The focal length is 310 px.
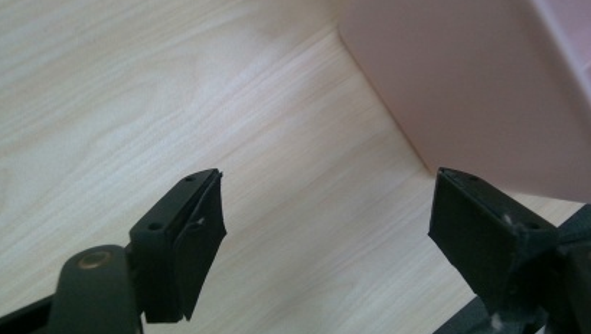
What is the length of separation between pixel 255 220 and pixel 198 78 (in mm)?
98

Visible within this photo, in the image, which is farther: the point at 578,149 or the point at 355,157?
the point at 355,157

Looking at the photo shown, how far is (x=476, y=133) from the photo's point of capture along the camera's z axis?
0.496 ft

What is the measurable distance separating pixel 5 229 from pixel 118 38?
129 millimetres

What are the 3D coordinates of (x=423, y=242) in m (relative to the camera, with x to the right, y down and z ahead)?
(0.093, 0.055, 0.227)

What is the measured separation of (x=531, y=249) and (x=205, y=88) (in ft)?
0.60

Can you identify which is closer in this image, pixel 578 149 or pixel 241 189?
pixel 578 149

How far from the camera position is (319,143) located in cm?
21.1

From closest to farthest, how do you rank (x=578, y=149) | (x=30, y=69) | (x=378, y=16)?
(x=578, y=149) → (x=378, y=16) → (x=30, y=69)

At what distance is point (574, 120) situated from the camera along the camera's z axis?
0.10 metres

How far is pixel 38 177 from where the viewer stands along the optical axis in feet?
0.59

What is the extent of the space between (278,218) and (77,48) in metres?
0.16

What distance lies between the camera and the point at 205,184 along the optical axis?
0.09 metres

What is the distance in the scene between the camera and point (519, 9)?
9.6 cm

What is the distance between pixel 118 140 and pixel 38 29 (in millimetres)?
75

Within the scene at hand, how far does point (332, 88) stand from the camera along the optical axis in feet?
0.69

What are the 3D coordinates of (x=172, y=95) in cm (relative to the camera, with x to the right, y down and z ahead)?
(-7.6, -4.4, 19.3)

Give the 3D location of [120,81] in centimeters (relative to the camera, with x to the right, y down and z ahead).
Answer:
(-10.5, -5.2, 18.8)

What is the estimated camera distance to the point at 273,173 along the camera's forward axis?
206 millimetres

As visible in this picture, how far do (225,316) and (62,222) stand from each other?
4.50 inches

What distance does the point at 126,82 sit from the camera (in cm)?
18.8

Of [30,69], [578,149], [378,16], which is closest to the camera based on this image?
[578,149]

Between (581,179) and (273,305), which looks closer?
(581,179)
